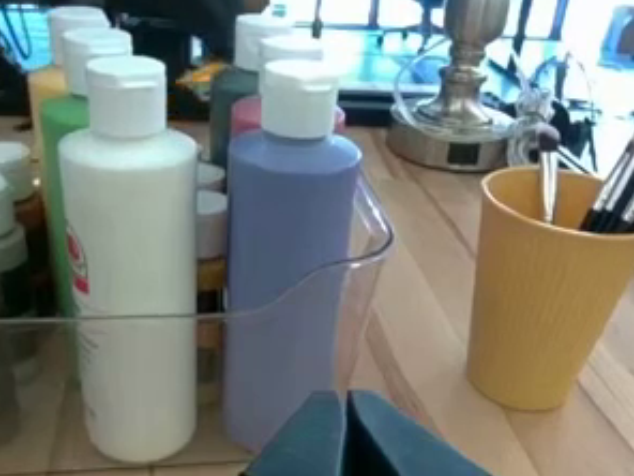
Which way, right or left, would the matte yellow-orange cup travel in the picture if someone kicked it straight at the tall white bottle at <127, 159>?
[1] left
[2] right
[1]
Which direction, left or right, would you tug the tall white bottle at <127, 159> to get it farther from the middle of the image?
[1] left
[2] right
[1]
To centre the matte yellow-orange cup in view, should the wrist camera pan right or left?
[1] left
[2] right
[2]
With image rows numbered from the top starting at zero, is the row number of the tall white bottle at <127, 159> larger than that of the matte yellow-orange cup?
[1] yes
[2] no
[2]
